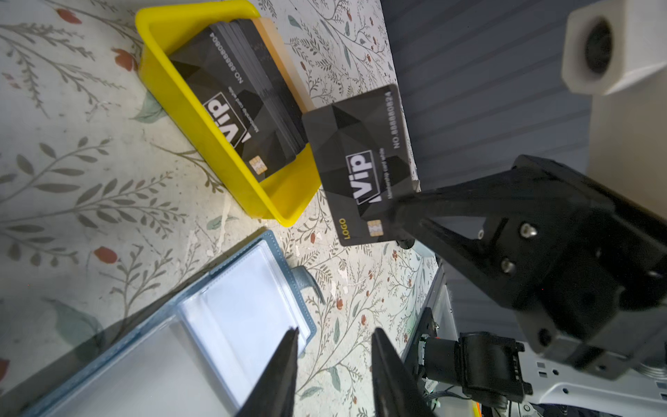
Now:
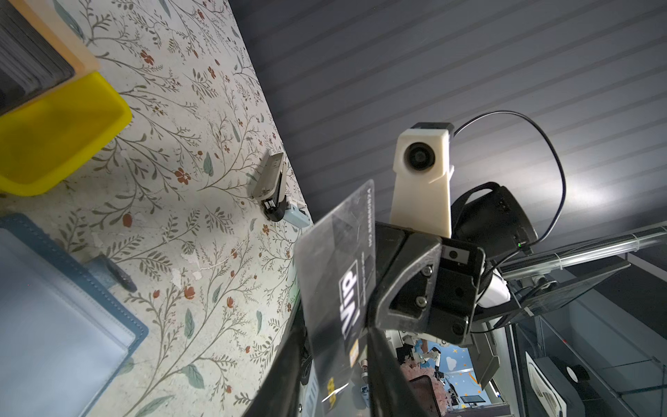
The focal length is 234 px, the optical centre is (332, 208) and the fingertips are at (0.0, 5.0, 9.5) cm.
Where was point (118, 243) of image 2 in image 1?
[307, 255]
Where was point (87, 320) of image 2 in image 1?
[289, 312]
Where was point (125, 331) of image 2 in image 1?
[305, 326]
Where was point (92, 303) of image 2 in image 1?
[293, 300]
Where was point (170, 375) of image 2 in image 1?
[322, 370]
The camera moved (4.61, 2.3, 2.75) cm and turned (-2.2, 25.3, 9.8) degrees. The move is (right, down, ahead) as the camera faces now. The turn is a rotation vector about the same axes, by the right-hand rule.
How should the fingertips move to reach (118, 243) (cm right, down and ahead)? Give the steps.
Match in image 1: (307, 255)
Lens distortion: small
Corrected for the turn = (307, 255) rotated by (2.2, -25.3, -9.8) degrees = (200, 266)
Shift in x = 200 − 118 = 82 px
Pixels from centre = 200 − 332 = -132 px
Depth = (focal length × move right − pixels from centre × move ahead) ÷ shift = (234 × 4.61 − (-132) × 2.75) ÷ 82 = (1078.74 − (-363)) ÷ 82 = 1441.74 ÷ 82 = 17.6 cm
Right of the camera = (x − centre x) × depth ÷ focal length = (118 − 332) × 17.6 ÷ 234 = -16.1 cm
Down from the camera = (y − centre y) × depth ÷ focal length = (243 − 208) × 17.6 ÷ 234 = 2.6 cm
From the fingertips = (right, down, depth) − fingertips = (-16.1, 2.6, 17.6) − (0.0, 5.0, 9.5) = (-16.1, -2.4, 8.1) cm
Would the fingertips close on that exact spot? no
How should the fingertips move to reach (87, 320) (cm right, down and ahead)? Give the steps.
Match in image 1: (289, 312)
Lens distortion: small
Corrected for the turn = (289, 312) rotated by (2.2, -25.3, -9.8) degrees = (190, 336)
Shift in x = 190 − 87 = 103 px
Pixels from centre = 190 − 332 = -142 px
Depth = (focal length × move right − pixels from centre × move ahead) ÷ shift = (234 × 4.61 − (-142) × 2.75) ÷ 103 = (1078.74 − (-390.5)) ÷ 103 = 1469.24 ÷ 103 = 14.3 cm
Right of the camera ≈ -15.1 cm
Down from the camera ≈ 6.4 cm
From the fingertips = (right, down, depth) − fingertips = (-15.1, 6.4, 14.3) − (0.0, 5.0, 9.5) = (-15.1, 1.4, 4.8) cm
Would the fingertips close on that exact spot? no
